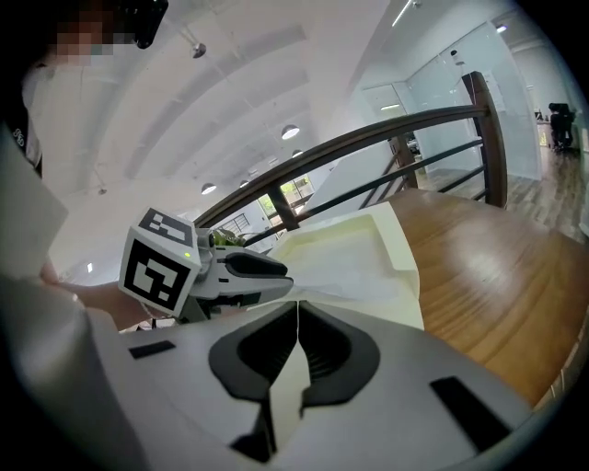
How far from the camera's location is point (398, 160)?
168.1 cm

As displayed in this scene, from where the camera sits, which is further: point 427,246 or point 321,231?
point 321,231

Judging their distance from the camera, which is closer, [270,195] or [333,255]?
[333,255]

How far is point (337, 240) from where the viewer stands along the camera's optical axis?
37.1cm

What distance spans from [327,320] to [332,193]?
2107 millimetres

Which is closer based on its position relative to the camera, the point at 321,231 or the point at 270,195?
the point at 321,231

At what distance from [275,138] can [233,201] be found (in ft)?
15.985

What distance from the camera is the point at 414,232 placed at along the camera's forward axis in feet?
0.821

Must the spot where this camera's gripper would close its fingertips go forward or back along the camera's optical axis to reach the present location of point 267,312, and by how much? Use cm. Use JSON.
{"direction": "back", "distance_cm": 2.0}

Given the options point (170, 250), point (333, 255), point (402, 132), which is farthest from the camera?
point (402, 132)

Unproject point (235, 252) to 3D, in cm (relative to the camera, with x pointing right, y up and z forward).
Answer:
(-9.1, -2.7, 19.2)

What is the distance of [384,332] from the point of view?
5.0cm

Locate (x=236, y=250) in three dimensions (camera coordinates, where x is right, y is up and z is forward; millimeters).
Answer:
(-91, -25, 197)

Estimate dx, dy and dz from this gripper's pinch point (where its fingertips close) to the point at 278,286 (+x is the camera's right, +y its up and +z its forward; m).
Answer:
(-0.018, -0.016, 0.067)

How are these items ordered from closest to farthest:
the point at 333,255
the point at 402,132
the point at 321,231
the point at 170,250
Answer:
the point at 170,250, the point at 333,255, the point at 321,231, the point at 402,132

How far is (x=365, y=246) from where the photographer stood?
0.288 metres

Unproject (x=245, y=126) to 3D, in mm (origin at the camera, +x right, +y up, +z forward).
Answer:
(-1562, 3214, 3430)

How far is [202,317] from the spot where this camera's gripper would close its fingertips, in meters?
0.095

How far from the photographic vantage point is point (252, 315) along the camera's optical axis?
7.9 cm

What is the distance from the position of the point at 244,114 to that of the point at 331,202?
13.933 feet

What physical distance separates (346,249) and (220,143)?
501.7 cm

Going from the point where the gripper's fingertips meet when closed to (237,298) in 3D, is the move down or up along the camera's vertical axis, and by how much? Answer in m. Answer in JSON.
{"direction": "down", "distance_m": 0.023}

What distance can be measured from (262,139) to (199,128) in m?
2.111

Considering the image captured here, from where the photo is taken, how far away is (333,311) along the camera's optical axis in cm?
8.3

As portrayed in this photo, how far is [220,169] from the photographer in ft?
15.079

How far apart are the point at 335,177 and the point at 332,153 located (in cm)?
163.2

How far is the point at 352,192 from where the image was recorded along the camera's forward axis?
1.862 feet
